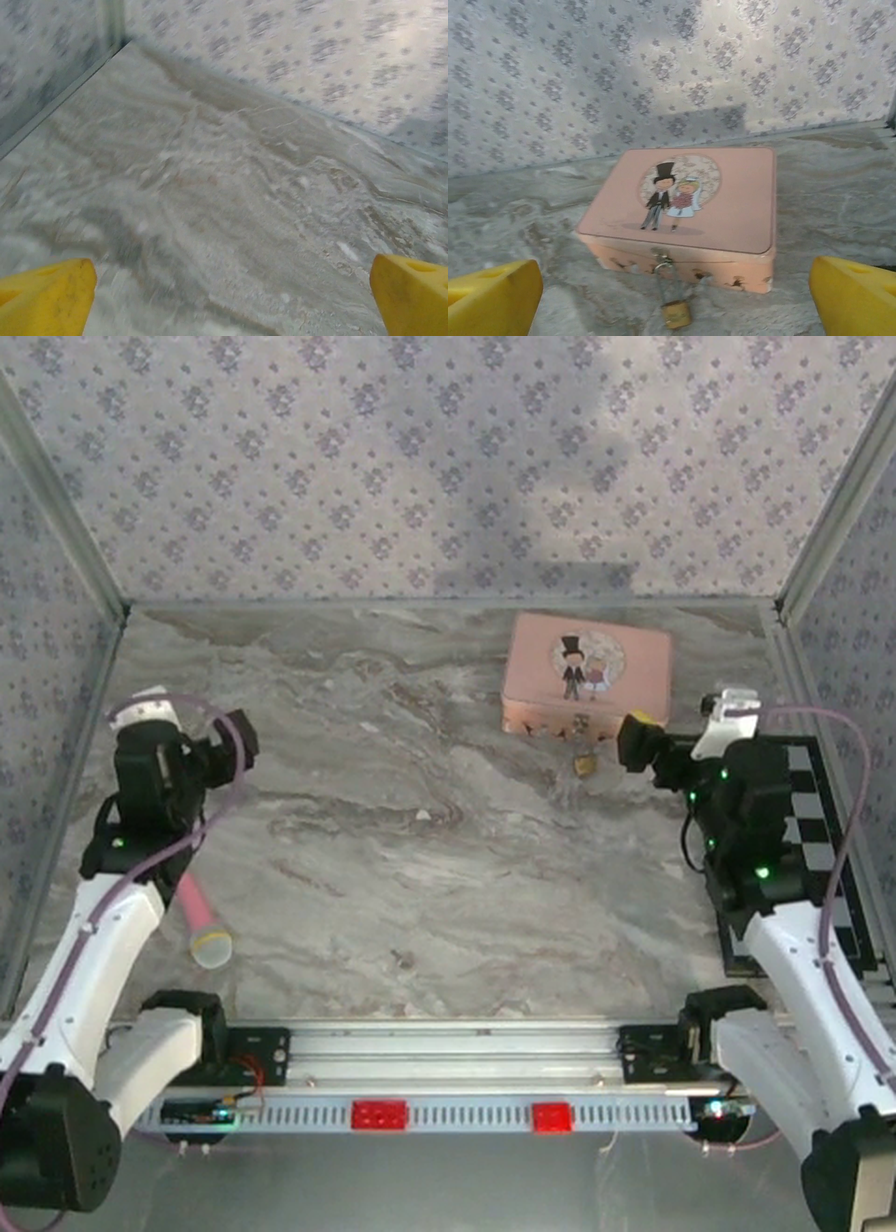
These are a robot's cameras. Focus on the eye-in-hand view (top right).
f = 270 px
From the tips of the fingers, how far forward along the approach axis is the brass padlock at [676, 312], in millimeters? 140
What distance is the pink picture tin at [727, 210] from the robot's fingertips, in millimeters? 234
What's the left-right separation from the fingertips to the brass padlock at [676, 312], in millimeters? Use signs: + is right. +4
